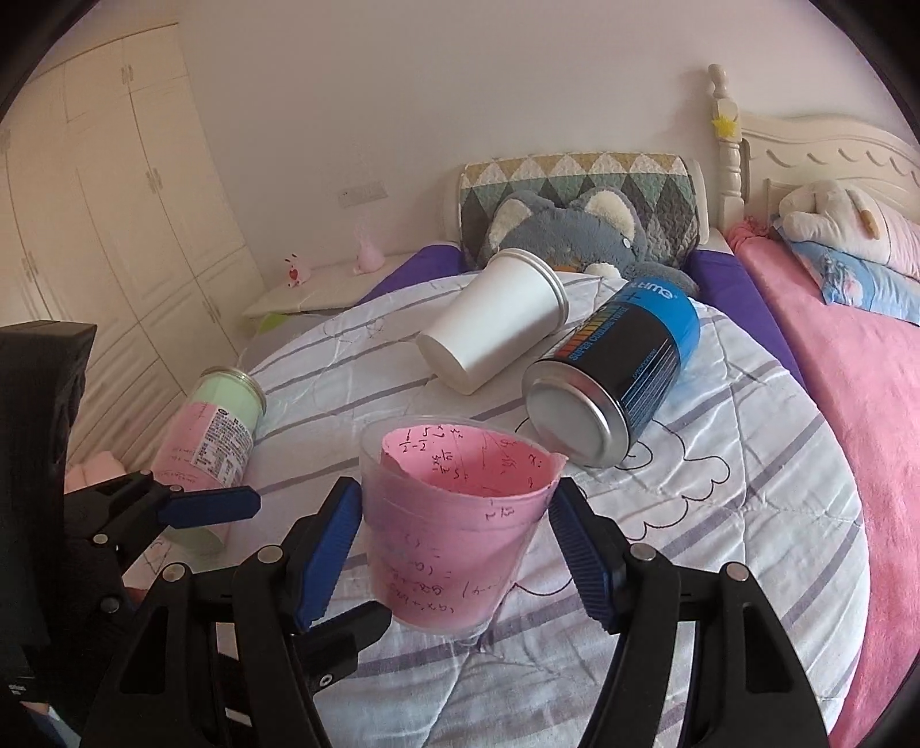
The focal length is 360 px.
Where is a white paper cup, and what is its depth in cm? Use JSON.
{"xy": [516, 302], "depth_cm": 22.6}
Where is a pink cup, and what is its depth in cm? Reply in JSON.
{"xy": [445, 554], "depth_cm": 9.6}
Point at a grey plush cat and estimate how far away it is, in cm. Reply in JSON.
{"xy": [592, 235], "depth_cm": 70.5}
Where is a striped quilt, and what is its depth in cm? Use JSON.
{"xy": [739, 471], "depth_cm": 14.0}
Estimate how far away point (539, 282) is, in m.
0.23
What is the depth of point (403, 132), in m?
1.00
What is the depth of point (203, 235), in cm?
145.0
